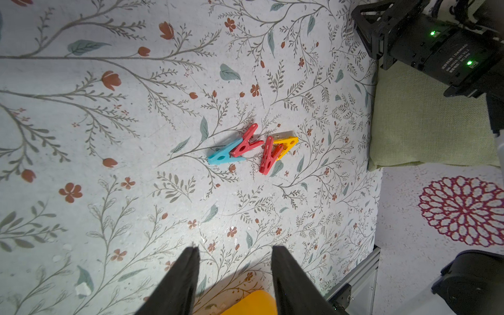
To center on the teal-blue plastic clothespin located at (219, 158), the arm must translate left.
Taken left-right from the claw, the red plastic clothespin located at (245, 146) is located 0.008m to the right.
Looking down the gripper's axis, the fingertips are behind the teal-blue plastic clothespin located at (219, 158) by 0.146m.
